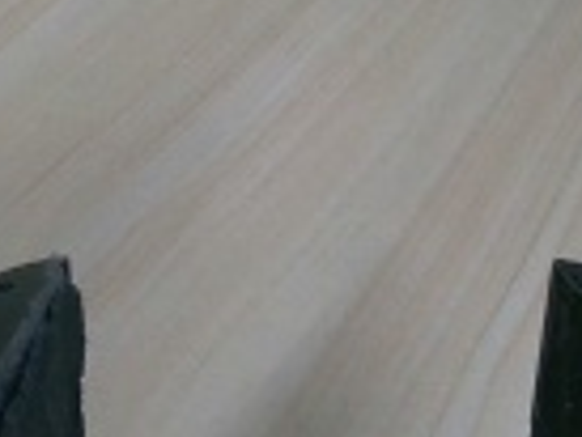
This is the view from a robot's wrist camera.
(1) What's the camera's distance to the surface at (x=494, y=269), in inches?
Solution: 6.8
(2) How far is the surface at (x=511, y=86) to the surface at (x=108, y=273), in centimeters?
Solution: 9.5
